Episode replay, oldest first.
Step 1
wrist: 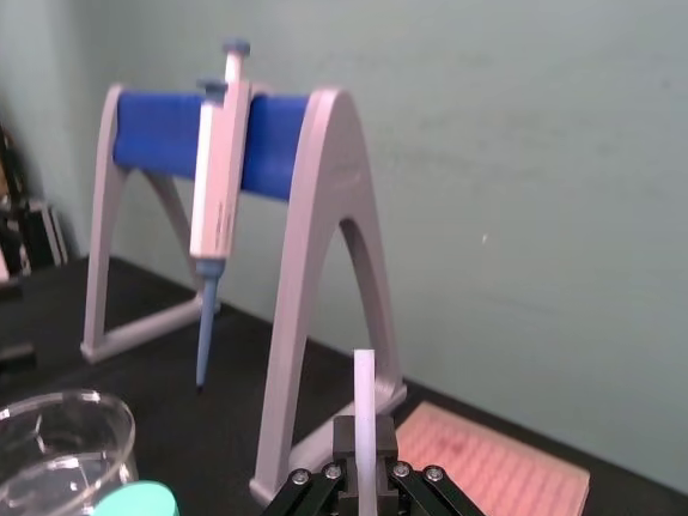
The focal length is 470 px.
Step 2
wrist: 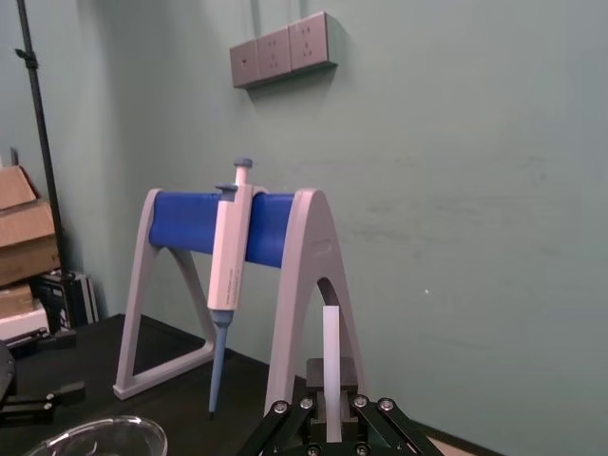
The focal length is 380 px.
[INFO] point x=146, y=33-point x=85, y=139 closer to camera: point x=146, y=33
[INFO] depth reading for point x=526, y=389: 59.6 cm
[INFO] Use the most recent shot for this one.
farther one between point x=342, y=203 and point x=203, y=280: point x=203, y=280
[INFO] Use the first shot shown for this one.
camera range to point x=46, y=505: 23.5 cm
